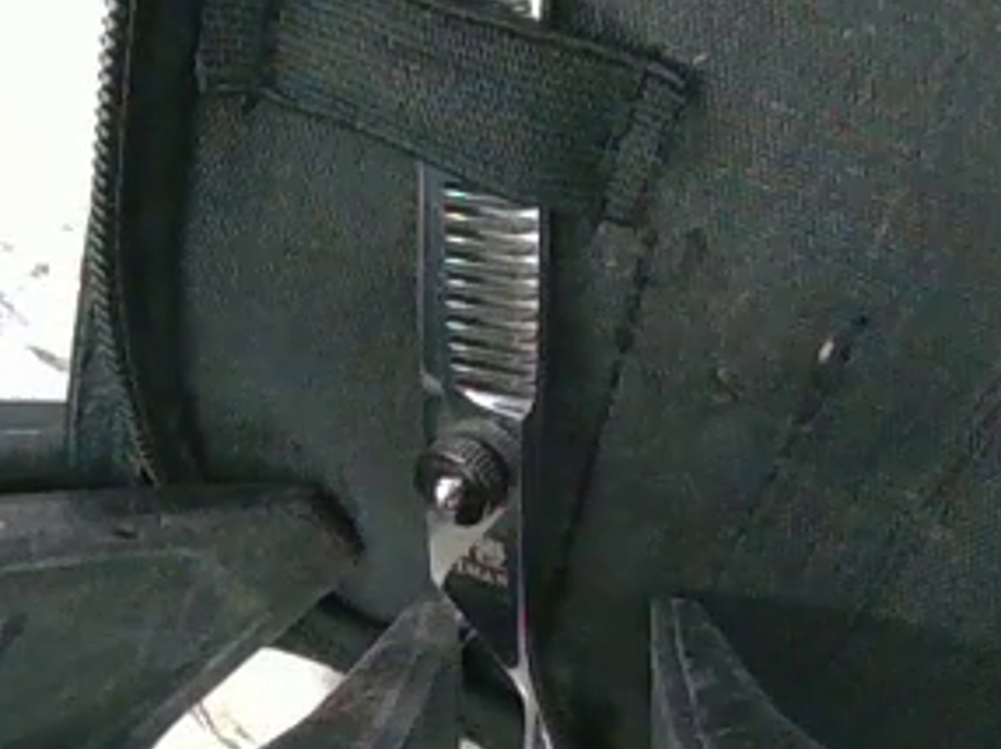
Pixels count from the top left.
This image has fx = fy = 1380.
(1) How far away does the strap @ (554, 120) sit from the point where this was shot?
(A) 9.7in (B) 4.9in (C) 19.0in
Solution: B
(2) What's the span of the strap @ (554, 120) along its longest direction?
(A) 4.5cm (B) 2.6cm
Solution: A
